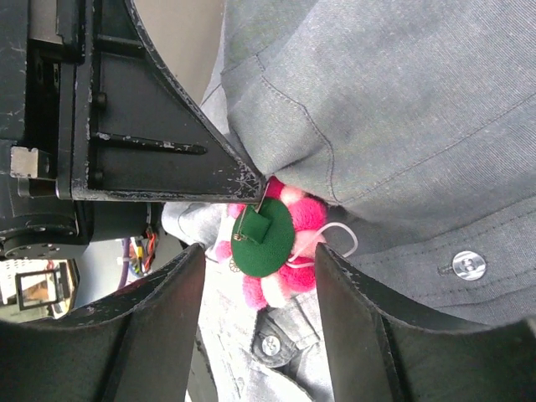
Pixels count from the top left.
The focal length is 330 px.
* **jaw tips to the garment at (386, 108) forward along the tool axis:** 4 centimeters
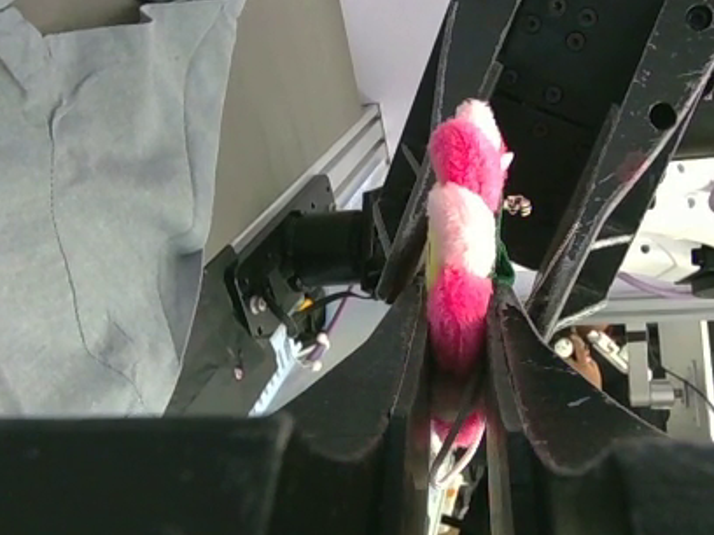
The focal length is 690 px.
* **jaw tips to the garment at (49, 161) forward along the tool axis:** 15 centimeters
